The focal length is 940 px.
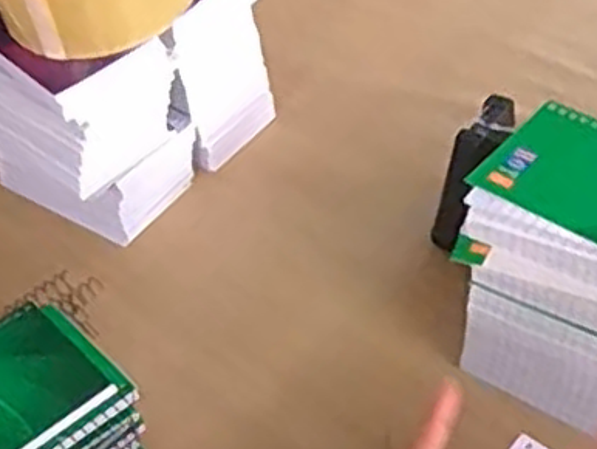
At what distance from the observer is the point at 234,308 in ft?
2.040

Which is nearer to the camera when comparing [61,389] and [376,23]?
[61,389]

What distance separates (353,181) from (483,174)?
0.238m

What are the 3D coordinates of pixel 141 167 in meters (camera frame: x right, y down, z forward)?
(-0.112, -0.040, 0.666)

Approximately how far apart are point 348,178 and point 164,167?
5.65 inches

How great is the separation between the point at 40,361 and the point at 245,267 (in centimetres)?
20.5

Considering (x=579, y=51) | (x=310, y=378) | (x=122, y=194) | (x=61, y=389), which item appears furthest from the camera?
(x=579, y=51)

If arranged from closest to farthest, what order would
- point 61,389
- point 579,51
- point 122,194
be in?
point 61,389, point 122,194, point 579,51

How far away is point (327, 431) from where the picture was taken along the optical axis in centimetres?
54.9

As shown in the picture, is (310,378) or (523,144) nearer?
(523,144)

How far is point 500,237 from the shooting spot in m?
0.482

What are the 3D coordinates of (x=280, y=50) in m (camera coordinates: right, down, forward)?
(-0.017, -0.158, 0.860)

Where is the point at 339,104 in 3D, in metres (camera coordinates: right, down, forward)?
(0.035, -0.102, 0.809)

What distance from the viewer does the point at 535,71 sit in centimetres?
83.6

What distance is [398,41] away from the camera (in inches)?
34.73

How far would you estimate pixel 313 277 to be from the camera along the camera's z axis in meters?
0.648

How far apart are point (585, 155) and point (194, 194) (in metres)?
0.318

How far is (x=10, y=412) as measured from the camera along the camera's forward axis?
46.2 centimetres

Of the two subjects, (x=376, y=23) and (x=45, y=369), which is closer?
(x=45, y=369)

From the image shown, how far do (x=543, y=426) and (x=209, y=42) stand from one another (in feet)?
1.104

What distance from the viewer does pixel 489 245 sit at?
0.489 metres

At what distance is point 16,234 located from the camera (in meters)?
0.704

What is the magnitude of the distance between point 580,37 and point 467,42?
9.7 cm
